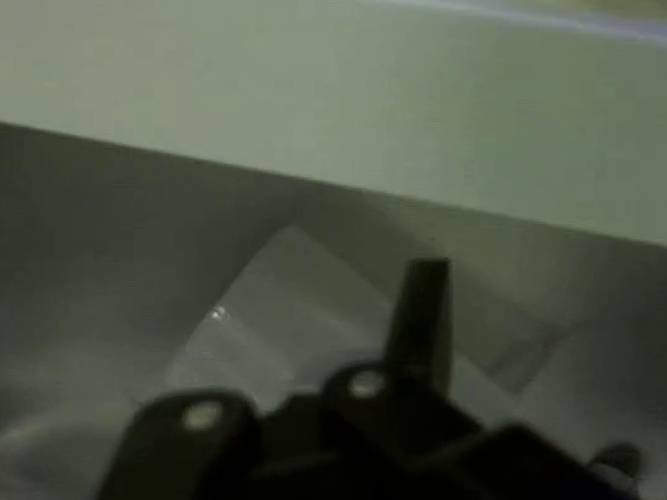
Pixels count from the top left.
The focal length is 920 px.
What's the distance between pixel (337, 11) and pixel (141, 466) (cm)?
Answer: About 35.4 cm
Say the depth of pixel (179, 63). Use cm.
Answer: About 47.5 cm
How much distance separates the camera from pixel (147, 173) (cm)?
Answer: About 67.2 cm
Pixel (141, 466) — depth (cm)?
Answer: About 10.7 cm
Please report how much more distance separates the camera from pixel (553, 263) than from pixel (337, 11). Use cm.
Answer: About 15.9 cm
Tell me the distance from the camera to pixel (0, 261). Use cm.
Answer: About 75.4 cm
